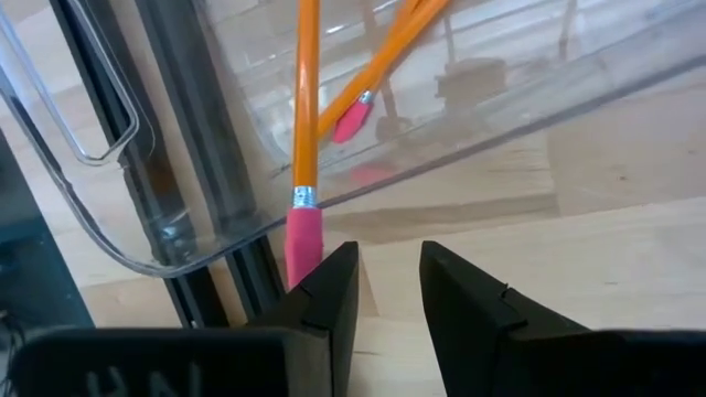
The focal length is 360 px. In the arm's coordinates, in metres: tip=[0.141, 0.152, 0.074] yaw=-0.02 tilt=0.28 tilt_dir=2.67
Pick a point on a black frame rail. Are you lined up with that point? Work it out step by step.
Black frame rail: at (210, 165)
Spot straight below the gripper: (417, 201)
Gap right in the image ≈ -0.118 m
Gap up in the image ≈ 0.019 m
Image right, in the arm's axes = (cos(yaw), sin(yaw)) = (cos(-0.02), sin(-0.02)) = (1.000, -0.020)
Image up, in the arm's axes = (-sin(yaw), cos(yaw)) = (0.020, 1.000)
Move = gap right * image right + gap up * image up = -0.118 * (1.000, -0.020) + 0.019 * (0.020, 1.000) = (-0.118, 0.021) m
Goal = tip + move = (0.141, 0.152) + (-0.118, 0.021) = (0.023, 0.173) m
Length of the move = sqrt((-0.118)^2 + 0.021^2) = 0.120 m
Lined up (within 0.02 m)? 0.120 >= 0.02, so no
